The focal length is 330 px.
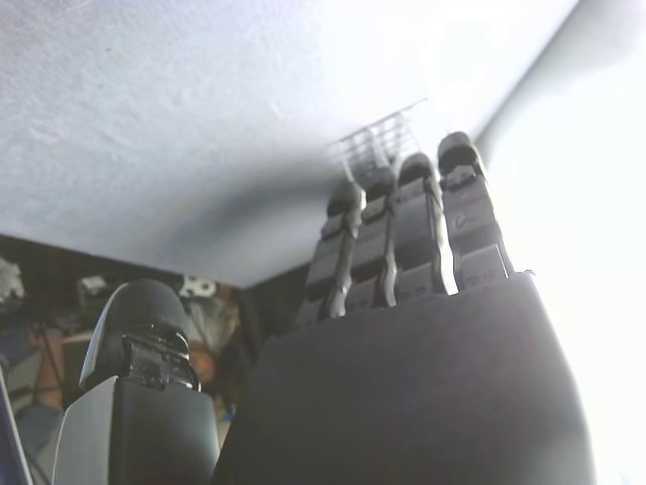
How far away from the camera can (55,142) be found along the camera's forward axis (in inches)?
8.64

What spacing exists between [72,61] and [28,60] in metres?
0.019

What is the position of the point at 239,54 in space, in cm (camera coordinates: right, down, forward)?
(-7.2, -13.9, 22.6)

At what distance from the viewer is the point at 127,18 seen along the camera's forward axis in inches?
6.72

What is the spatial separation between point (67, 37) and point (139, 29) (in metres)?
0.035

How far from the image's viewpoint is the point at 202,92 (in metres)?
0.242

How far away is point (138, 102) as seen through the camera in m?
0.224

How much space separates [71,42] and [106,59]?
0.062ft

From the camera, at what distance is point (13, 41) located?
155 millimetres

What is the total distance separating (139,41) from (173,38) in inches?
0.72

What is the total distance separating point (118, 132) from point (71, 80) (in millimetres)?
53

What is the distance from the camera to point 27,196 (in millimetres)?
249

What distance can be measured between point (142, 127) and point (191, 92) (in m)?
0.046

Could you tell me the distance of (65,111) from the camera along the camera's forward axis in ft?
0.667

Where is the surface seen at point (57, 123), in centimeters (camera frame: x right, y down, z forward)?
(-18.4, -8.6, 20.8)

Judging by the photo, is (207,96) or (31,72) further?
(207,96)

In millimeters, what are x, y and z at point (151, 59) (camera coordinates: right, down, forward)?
(-118, -121, 200)

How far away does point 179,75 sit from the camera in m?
0.220

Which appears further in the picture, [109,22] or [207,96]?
[207,96]

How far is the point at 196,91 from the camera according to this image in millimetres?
238
